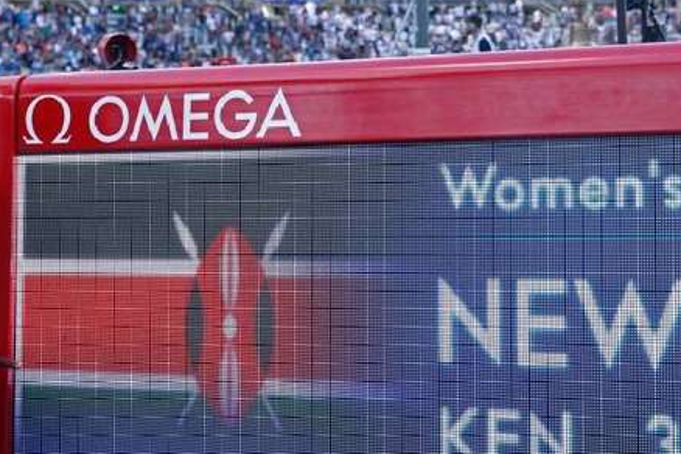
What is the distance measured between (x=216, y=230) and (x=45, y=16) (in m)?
42.2

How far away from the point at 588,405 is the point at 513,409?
0.55 feet

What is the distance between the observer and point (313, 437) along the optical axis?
318cm

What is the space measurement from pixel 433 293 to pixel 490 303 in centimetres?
14

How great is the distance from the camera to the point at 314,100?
317 cm

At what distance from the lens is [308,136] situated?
317cm

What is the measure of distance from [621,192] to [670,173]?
0.11m

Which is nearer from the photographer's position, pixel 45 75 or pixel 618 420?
pixel 618 420

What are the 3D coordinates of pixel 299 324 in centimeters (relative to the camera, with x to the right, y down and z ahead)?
(-10, 23, 319)

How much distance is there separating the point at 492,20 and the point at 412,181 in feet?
185

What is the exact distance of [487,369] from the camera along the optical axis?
3.02 metres

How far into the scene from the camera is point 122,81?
3.41m

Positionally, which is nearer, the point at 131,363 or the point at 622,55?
the point at 622,55

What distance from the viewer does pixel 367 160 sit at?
3.13m

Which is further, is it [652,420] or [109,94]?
[109,94]

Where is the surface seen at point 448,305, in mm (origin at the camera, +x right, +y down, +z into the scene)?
(245, 178, 3046)

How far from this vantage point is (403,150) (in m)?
3.09

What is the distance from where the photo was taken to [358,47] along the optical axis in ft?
176

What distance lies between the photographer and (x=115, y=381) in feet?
11.3

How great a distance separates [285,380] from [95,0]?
45.6m

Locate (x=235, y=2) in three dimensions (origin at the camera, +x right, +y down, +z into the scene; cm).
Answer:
(-420, -900, 5375)
